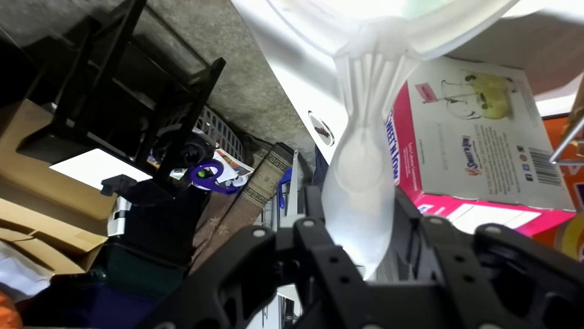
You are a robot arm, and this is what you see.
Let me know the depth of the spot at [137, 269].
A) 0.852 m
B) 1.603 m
B
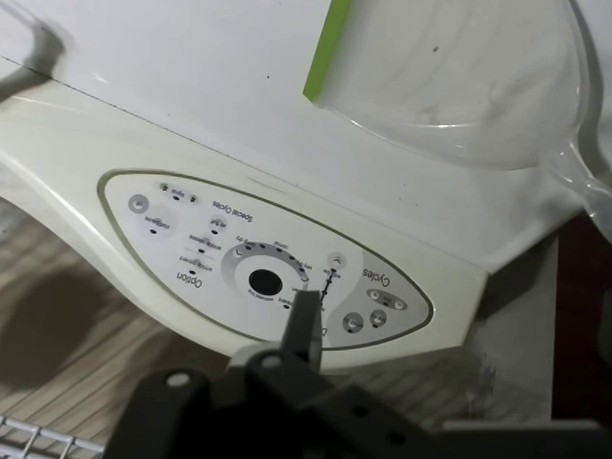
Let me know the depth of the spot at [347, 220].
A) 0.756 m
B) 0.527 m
B
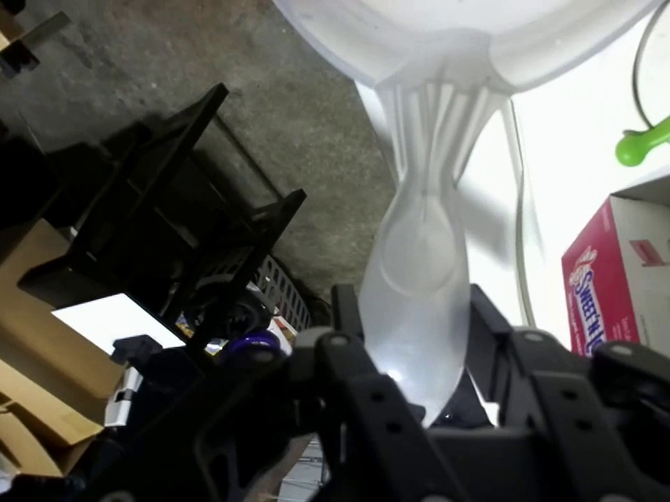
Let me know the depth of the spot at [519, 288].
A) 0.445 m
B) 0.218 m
A
